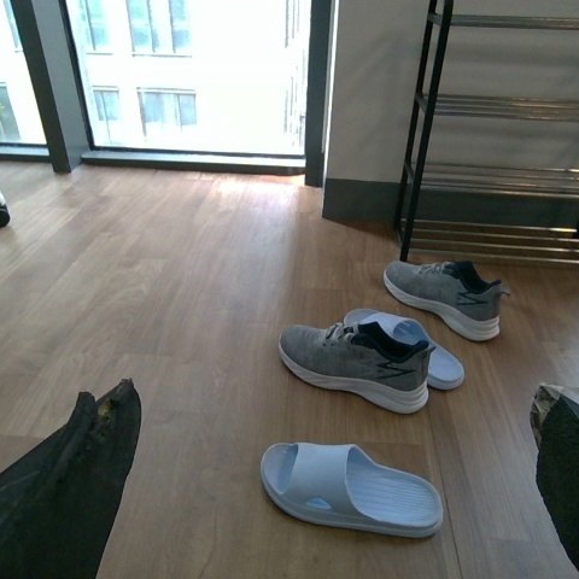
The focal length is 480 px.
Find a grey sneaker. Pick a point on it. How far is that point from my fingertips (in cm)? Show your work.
Where the fingertips would meet: pixel (329, 397), depth: about 10.2 cm
Grey sneaker: pixel (450, 288), depth: about 89.9 cm
Ahead = object depth - fingertip depth = 89.9 - 10.2 = 79.7 cm
Right of the fingertips: about 29.5 cm
Down from the fingertips: about -3.4 cm
Distance = sqrt(ahead^2 + right^2 + down^2) = sqrt(79.7^2 + 29.5^2 + (-3.4)^2) = 85.1 cm
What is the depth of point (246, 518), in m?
0.601
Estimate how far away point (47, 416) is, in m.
0.724
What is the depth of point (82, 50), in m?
1.615
